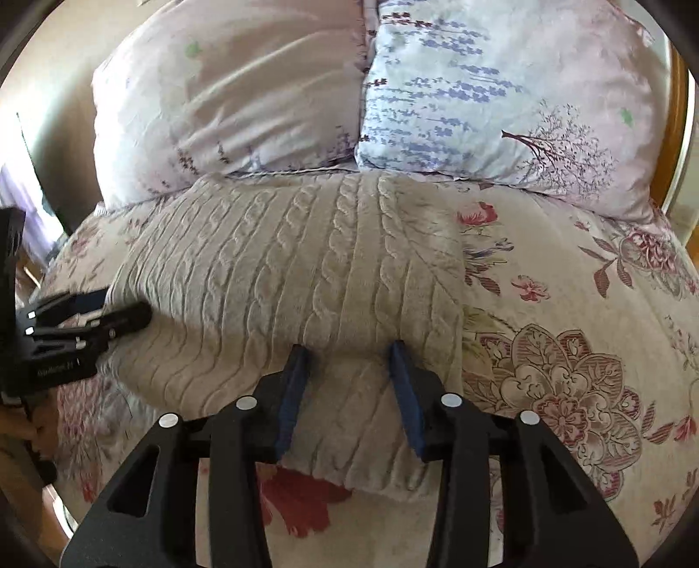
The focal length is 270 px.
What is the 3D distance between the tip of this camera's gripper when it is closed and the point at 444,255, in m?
0.071

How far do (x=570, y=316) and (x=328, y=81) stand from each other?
0.319 meters

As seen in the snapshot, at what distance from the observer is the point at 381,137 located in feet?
0.812

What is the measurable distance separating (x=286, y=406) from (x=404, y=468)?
2.12 inches

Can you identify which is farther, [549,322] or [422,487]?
[549,322]

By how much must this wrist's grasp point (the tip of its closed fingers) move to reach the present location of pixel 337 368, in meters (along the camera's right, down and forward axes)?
(-0.006, 0.000, -0.017)

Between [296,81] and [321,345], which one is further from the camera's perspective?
[296,81]

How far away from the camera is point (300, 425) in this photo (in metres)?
0.101

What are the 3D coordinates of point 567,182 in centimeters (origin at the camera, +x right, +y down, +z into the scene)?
(22.2, -10.3, 19.1)

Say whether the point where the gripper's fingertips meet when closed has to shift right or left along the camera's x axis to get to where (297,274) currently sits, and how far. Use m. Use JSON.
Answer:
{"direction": "left", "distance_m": 0.027}

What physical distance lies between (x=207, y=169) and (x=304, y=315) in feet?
0.973

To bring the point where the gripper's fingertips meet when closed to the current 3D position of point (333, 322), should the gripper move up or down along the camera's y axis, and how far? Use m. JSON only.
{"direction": "up", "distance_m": 0.020}

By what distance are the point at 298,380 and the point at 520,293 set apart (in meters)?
0.153

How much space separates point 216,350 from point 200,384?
20mm

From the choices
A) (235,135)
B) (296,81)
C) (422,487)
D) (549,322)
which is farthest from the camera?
(235,135)

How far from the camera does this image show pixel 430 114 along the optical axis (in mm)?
213

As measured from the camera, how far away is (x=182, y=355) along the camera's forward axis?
125mm

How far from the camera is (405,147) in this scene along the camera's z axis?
242 mm

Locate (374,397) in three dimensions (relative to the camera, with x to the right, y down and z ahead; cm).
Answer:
(1.1, 4.7, 10.4)

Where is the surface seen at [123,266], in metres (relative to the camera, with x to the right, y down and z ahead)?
(-0.178, -0.014, 0.157)

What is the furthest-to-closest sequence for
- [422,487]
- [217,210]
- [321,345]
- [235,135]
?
[235,135]
[217,210]
[321,345]
[422,487]

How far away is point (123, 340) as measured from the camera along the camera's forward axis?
0.425 ft

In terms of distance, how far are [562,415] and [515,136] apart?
23.4 centimetres

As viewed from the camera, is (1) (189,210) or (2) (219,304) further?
(1) (189,210)

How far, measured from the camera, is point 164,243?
0.529ft

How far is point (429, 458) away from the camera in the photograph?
63 mm

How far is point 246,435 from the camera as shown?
63mm
